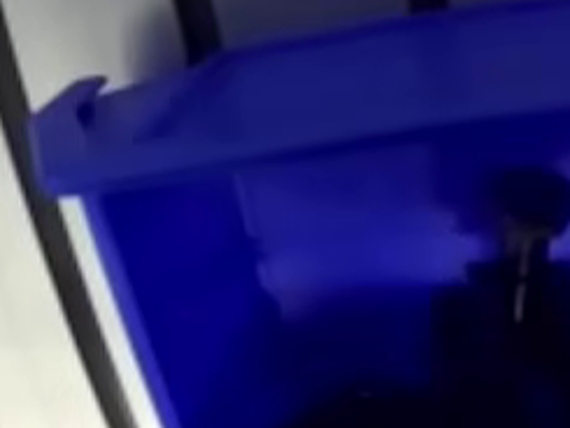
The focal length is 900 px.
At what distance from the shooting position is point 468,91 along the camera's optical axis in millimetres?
124

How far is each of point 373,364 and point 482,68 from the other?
0.097 m

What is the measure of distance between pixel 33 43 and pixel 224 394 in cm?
9.1

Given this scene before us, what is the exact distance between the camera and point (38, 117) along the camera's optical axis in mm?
159

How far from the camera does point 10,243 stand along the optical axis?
22.2 centimetres

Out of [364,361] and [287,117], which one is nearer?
[287,117]

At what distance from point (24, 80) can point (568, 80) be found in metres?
0.132

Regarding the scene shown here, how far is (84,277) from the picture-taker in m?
0.226

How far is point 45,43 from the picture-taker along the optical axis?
0.651 feet

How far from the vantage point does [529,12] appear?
0.166 meters

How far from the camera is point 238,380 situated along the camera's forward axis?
0.203 metres

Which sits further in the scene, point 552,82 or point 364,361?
point 364,361

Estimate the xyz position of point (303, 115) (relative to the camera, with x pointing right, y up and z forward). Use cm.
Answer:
(0.3, 1.4, 13.0)

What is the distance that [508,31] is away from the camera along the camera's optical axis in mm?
155

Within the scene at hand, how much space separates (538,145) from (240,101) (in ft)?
0.246

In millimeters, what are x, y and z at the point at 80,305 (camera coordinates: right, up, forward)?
(-54, -24, 229)

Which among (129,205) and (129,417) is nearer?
(129,205)

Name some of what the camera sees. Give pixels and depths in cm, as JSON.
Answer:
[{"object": "blue bin", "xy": [308, 115], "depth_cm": 13.0}]
